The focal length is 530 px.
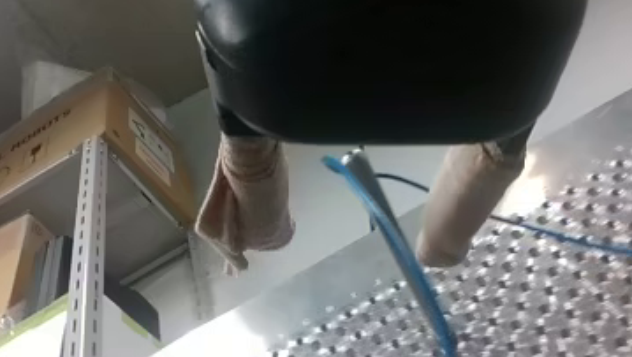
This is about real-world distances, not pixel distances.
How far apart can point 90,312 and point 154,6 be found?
1590mm

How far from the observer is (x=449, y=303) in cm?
34.7

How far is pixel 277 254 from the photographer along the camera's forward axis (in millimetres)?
1483

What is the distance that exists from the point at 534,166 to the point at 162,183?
1343mm

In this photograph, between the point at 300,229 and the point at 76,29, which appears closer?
the point at 300,229

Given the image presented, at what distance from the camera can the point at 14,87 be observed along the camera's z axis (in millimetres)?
2041

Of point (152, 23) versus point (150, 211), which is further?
point (152, 23)

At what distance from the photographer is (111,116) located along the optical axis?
1524mm

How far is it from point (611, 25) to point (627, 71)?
0.707ft

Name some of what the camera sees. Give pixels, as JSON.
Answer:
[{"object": "blue cable", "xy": [412, 276]}]

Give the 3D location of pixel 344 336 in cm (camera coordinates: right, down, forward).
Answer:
(1.9, 10.9, 36.3)

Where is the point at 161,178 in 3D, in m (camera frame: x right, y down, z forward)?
(-0.457, 0.000, 1.595)

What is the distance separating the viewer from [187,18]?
2254mm

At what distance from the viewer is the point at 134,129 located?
1.641m

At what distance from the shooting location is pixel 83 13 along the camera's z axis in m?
2.076

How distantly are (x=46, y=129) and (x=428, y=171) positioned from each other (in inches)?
44.68

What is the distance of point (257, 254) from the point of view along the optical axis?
151.4 centimetres

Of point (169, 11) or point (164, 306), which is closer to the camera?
point (164, 306)
